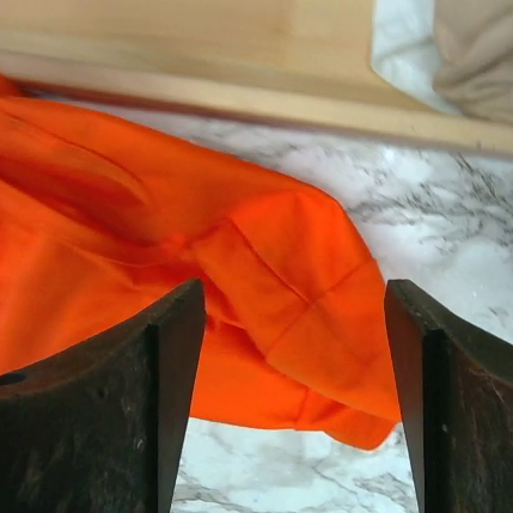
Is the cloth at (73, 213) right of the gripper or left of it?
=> Left.
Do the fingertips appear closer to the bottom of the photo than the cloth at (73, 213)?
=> Yes.
